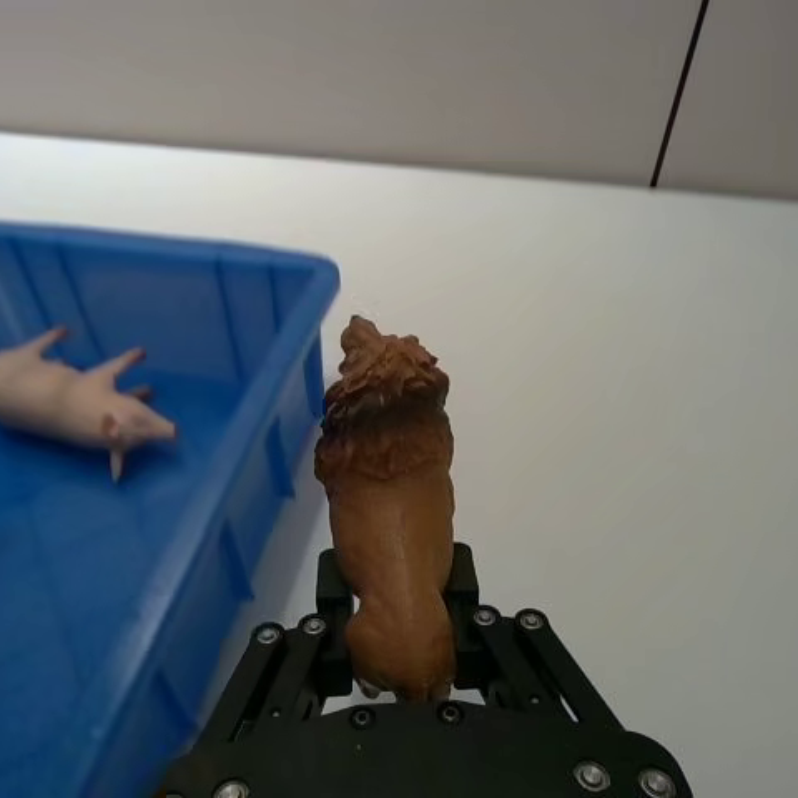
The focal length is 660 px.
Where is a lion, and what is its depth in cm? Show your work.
Location: (383, 449)
Edge pixels: (329, 510), (453, 507)
Apparent size = √((453 - 329)² + (510 - 507)²) = 124 px
Actual size ≈ 3.0 cm
Distance = focal length · actual size / apparent size = 660 · 3.0 / 124 = 16.0 cm
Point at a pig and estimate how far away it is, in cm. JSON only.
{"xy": [55, 396], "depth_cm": 26.9}
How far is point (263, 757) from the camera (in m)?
0.102
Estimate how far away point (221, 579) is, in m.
0.204
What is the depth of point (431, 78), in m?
0.461
